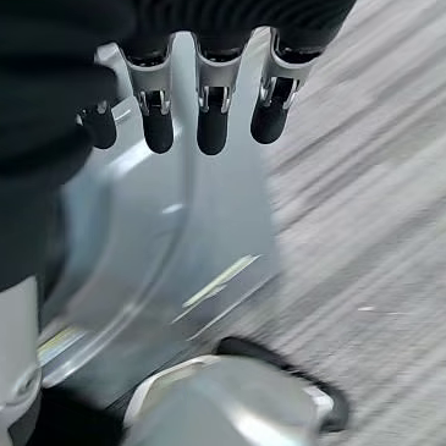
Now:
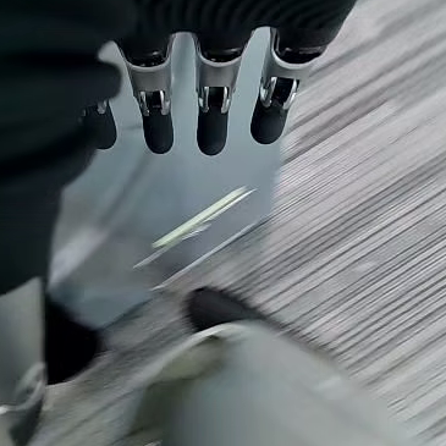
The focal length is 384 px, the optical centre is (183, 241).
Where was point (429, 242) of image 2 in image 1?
[423, 279]
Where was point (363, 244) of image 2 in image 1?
[363, 285]
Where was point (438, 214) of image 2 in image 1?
[429, 254]
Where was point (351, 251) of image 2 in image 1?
[353, 291]
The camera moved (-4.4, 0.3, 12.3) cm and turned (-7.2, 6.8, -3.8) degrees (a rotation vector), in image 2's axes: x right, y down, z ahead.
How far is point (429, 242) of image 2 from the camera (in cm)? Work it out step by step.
In image 1: (423, 279)
Lens distortion: small
Corrected for the turn = (423, 279) rotated by (7.2, -6.8, 3.8) degrees = (361, 243)
Shift in x = 361 - 429 = -68 px
Pixels from centre = 361 - 183 = 178 px
Depth = (focal length · move right - pixels from centre · move ahead) / shift = (384 · (-4.4) - 178 · 12.3) / (-68) = (-1689.6 - 2189.4) / (-68) = -3879 / (-68) = 57.0 cm
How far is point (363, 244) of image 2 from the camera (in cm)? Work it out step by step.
In image 1: (363, 285)
Lens distortion: small
Corrected for the turn = (363, 285) rotated by (7.2, -6.8, 3.8) degrees = (307, 245)
Shift in x = 307 - 363 = -56 px
Pixels from centre = 307 - 183 = 124 px
Depth = (focal length · move right - pixels from centre · move ahead) / shift = (384 · (-4.4) - 124 · 12.3) / (-56) = (-1689.6 - 1525.2) / (-56) = -3214.8 / (-56) = 57.4 cm
